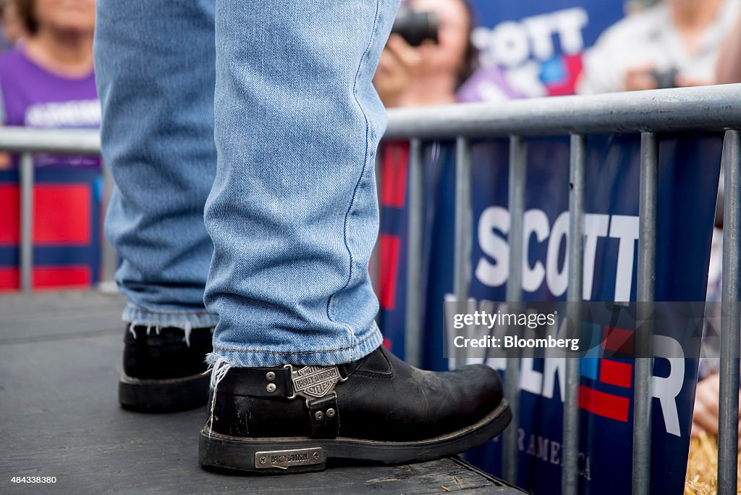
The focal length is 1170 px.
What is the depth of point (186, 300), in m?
1.33
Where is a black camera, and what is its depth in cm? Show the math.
Pixel: (417, 26)
Endpoints: (394, 22), (438, 29)
Size in the image = sqrt((438 - 394)^2 + (29 - 22)^2) = 45 px
Actual size: about 10.1 cm
Distance from the camera = focal length * actual size / size in the image = 1170 * 10.1 / 45 = 262.6 cm
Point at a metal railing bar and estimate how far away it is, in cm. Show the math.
Pixel: (514, 293)
Endpoints: (508, 480), (517, 135)
Size in the image = sqrt((517 - 508)^2 + (480 - 135)^2) = 345 px
Actual size: about 41.5 cm
Distance from the camera = focal length * actual size / size in the image = 1170 * 41.5 / 345 = 140.7 cm
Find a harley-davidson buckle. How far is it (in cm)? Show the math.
Pixel: (314, 380)
Endpoints: (292, 383), (346, 378)
Size in the image = sqrt((346 - 292)^2 + (383 - 378)^2) = 54 px
Actual size: about 5.3 cm
Distance from the camera = focal length * actual size / size in the image = 1170 * 5.3 / 54 = 114.8 cm
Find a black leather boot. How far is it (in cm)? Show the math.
Pixel: (347, 413)
Endpoints: (205, 425), (505, 404)
Size in the image = sqrt((505 - 205)^2 + (425 - 404)^2) = 301 px
Actual size: about 30.1 cm
Distance from the camera = focal length * actual size / size in the image = 1170 * 30.1 / 301 = 117.0 cm
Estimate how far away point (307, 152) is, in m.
1.12
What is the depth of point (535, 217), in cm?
142.7
